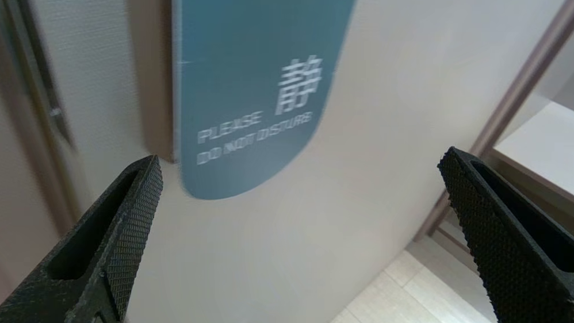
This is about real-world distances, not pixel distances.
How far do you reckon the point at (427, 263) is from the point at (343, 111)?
980 millimeters.
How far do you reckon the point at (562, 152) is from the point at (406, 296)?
580 millimeters.
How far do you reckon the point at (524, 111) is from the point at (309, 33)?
1027 millimeters.
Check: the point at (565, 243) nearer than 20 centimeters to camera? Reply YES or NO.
YES.
